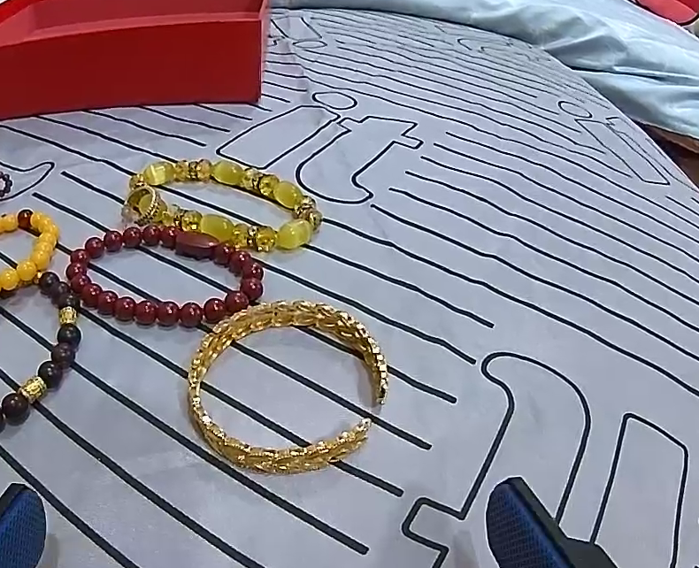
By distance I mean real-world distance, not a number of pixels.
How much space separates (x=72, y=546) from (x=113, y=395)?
50 mm

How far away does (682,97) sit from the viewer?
539 mm

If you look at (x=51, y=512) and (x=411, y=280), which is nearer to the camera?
(x=51, y=512)

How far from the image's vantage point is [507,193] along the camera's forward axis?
25.6 centimetres

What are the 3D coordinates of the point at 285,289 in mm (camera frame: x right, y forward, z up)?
(-22, 190, -2)

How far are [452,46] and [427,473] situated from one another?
401 mm

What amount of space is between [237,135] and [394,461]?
0.624 feet

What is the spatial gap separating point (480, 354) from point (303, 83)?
22.8cm

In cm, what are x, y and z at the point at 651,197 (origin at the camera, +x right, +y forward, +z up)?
(17.4, 27.8, 5.2)

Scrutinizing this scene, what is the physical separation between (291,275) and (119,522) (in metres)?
0.106

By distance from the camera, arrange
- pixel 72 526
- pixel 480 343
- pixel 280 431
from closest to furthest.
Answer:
pixel 72 526
pixel 280 431
pixel 480 343

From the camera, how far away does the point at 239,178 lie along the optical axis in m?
0.237

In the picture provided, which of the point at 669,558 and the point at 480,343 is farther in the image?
the point at 480,343

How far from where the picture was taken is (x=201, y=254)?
0.646 ft

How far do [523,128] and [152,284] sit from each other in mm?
240

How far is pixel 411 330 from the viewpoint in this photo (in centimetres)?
18.2

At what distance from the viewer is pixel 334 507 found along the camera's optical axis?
0.131 m

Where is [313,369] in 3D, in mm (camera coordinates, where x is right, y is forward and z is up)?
(-11, 166, -26)

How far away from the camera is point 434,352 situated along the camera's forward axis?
0.175 metres

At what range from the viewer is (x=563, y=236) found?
23.5cm

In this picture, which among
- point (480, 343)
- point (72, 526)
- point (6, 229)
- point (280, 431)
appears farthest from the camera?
point (6, 229)

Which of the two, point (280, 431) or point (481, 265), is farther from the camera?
point (481, 265)

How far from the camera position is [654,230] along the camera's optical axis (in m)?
0.252
